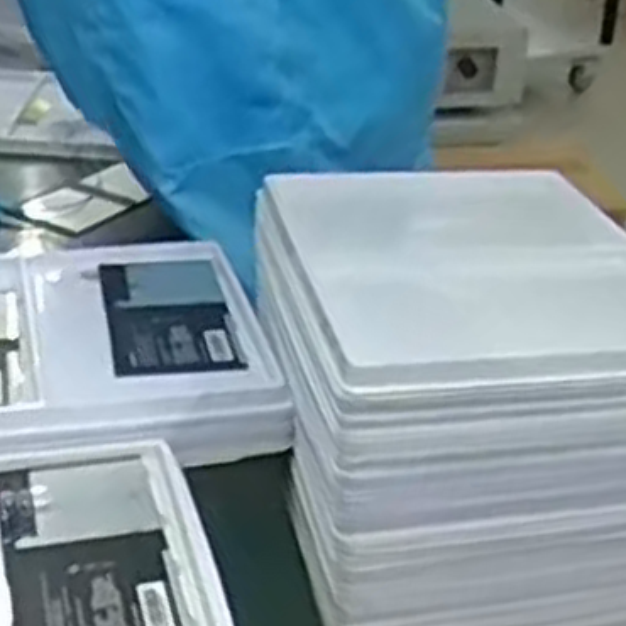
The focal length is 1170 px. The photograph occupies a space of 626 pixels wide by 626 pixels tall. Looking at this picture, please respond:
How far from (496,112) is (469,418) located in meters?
1.335

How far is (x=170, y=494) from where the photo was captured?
0.706 metres

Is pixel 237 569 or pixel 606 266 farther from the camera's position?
pixel 606 266

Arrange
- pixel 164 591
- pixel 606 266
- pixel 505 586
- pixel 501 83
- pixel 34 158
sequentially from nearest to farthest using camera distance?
pixel 164 591, pixel 505 586, pixel 606 266, pixel 34 158, pixel 501 83

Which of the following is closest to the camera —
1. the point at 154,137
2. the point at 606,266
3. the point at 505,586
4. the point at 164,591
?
the point at 164,591

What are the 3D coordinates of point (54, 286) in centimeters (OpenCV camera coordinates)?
(-19.0, -1.9, 87.0)

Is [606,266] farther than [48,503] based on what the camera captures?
Yes

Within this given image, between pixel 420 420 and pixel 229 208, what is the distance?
0.431 metres

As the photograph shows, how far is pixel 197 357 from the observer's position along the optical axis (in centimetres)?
80.0

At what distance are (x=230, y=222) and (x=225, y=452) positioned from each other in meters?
0.312

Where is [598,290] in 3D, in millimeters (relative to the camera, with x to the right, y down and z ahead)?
(189, -15, 782)

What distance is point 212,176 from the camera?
1.020 meters

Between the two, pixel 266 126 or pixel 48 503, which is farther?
pixel 266 126

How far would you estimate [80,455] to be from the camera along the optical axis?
0.726 meters

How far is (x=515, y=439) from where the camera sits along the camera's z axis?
661 mm

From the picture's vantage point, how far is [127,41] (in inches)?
38.09

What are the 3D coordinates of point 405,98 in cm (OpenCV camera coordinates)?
(8.5, -19.7, 110.0)

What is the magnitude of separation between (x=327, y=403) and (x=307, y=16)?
48.0cm

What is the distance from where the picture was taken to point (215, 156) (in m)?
1.020

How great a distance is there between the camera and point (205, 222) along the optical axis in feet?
3.377

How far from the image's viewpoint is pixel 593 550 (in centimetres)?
70.2

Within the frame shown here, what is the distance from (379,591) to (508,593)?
0.083m

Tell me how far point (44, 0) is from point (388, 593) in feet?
1.929
